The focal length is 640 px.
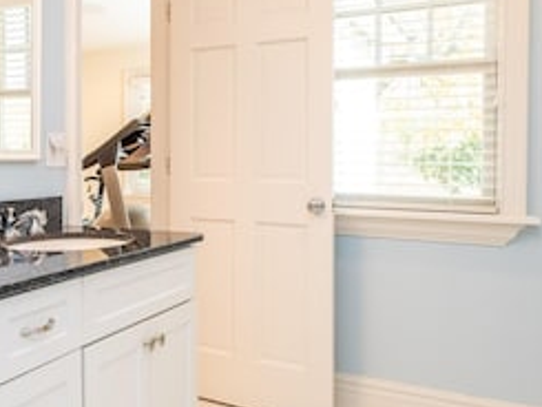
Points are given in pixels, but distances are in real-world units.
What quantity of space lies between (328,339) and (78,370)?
1577mm

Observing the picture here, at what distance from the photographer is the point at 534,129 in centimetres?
279

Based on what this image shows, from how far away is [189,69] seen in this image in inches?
119

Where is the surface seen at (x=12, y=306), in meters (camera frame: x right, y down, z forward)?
(-0.51, 0.20, 1.19)

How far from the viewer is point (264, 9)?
113 inches

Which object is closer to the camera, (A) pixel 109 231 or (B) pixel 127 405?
(B) pixel 127 405

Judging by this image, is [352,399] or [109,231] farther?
[352,399]

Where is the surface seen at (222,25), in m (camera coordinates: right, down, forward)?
(-0.24, -0.83, 2.95)

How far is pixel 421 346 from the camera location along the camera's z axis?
9.82 ft

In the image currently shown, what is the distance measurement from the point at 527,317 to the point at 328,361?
2.58 feet

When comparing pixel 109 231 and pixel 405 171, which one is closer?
pixel 109 231

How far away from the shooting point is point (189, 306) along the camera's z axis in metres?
2.00

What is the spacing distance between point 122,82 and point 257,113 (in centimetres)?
461

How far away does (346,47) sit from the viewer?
2985 millimetres

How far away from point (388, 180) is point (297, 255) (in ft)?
1.71

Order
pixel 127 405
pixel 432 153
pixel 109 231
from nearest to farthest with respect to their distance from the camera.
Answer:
1. pixel 127 405
2. pixel 109 231
3. pixel 432 153

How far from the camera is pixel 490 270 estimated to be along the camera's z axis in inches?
114

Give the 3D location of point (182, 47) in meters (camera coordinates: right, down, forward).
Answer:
(-0.44, -0.76, 3.02)

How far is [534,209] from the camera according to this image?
2.82 m

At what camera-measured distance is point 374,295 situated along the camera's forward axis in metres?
3.03

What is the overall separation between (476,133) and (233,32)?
111 centimetres

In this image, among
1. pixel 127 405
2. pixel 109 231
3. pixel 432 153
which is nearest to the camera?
pixel 127 405

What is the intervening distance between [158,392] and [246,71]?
161cm
